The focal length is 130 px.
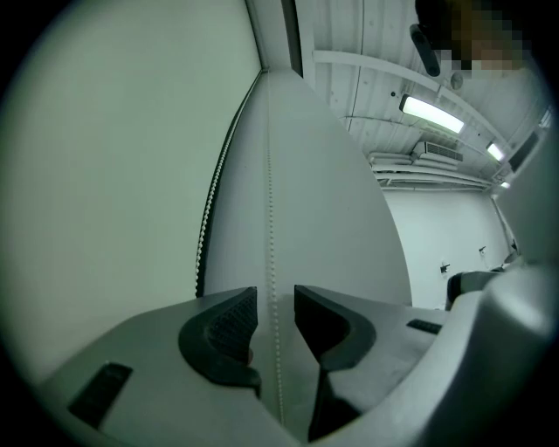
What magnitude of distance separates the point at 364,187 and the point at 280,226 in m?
0.13

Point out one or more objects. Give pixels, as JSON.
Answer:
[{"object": "chain", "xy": [269, 200]}]

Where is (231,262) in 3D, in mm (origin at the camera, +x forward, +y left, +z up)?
(126, 49, -40)

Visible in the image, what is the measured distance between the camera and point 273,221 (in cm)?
14.3

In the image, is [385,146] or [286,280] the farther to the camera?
[385,146]

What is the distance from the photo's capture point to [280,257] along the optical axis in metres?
0.13

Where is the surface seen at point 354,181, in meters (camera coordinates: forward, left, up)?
(0.160, -0.100, 0.056)

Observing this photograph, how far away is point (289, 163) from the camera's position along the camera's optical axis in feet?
0.57

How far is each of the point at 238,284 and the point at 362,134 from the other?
7.176 feet

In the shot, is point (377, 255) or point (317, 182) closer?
point (377, 255)

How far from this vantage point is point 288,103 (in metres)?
0.29

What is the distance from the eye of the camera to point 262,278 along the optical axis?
0.398 feet

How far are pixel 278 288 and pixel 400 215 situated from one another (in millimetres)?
2835

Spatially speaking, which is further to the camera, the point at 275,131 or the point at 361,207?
the point at 275,131

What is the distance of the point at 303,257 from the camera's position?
12.9 centimetres

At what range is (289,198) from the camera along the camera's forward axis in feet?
0.50

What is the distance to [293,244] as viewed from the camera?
0.440 ft

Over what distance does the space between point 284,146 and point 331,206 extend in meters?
0.12
